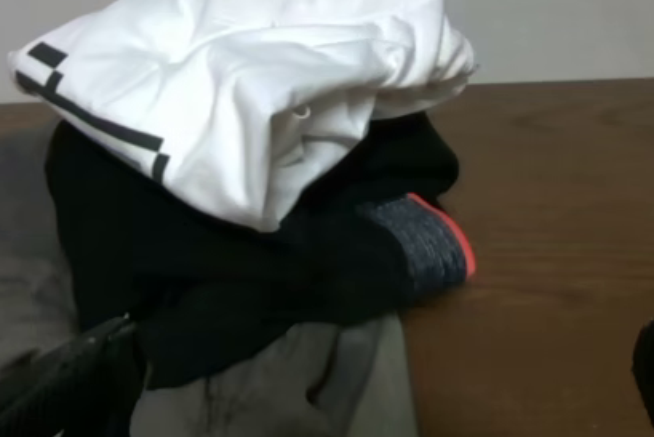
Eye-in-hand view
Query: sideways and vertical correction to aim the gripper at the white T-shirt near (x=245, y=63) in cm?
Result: left 6.2 / up 1.2
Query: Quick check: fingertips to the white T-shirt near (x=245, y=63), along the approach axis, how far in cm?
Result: 14.6
